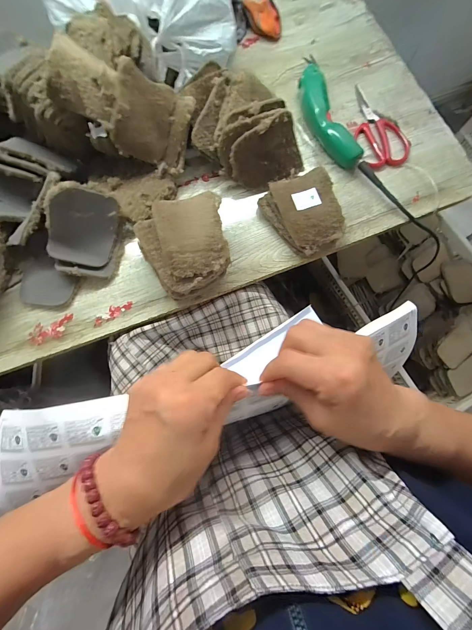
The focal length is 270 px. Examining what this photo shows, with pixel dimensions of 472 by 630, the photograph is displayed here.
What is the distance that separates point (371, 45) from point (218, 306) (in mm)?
652

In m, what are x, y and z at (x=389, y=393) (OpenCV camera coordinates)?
(0.115, 0.058, 0.202)

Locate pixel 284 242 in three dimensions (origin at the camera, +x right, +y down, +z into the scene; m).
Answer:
(0.083, -0.124, 0.465)

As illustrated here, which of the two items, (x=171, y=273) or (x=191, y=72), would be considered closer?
(x=171, y=273)

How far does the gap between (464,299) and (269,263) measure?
28.50 inches

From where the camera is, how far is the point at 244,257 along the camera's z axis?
1.521 feet

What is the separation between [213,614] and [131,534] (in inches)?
2.87

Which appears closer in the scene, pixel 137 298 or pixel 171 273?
pixel 171 273

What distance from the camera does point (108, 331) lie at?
1.439 feet

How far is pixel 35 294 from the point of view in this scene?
0.447m

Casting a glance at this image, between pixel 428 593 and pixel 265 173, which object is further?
pixel 265 173

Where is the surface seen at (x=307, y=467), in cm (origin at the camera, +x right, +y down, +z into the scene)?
(5.9, 12.5, 22.2)

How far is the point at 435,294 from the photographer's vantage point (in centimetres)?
85.5

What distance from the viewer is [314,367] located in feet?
0.621

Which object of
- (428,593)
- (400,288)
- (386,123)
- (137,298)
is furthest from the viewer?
(400,288)

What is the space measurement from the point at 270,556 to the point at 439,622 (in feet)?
0.271

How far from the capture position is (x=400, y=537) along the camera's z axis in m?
0.162

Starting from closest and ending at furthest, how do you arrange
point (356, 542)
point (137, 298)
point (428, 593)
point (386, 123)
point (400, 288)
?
point (428, 593)
point (356, 542)
point (137, 298)
point (386, 123)
point (400, 288)

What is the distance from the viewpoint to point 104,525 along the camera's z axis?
0.163 meters

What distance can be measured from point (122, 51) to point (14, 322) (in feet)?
1.531

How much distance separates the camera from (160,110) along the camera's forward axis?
44.6cm

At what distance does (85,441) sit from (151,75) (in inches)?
22.08

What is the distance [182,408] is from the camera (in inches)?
6.68
